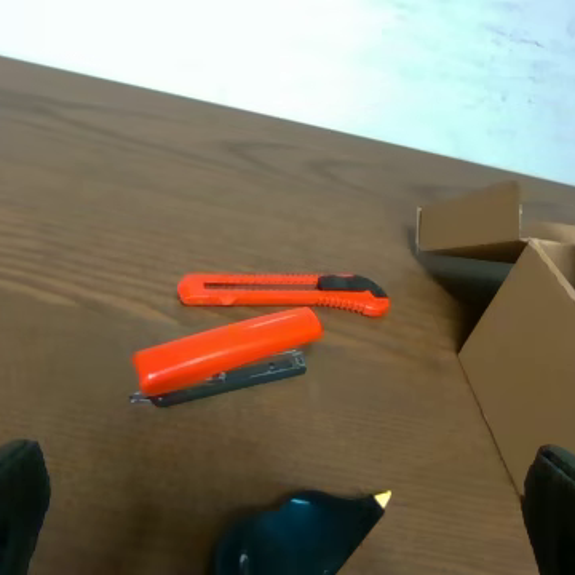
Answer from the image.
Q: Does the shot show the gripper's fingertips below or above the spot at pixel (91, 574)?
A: Above.
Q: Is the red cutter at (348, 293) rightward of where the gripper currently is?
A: Yep.
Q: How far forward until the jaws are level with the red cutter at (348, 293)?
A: 253mm.
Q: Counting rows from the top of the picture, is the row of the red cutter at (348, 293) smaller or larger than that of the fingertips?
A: Smaller.
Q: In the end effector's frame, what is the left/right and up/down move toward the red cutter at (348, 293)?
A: 45mm to the right / 90mm down.
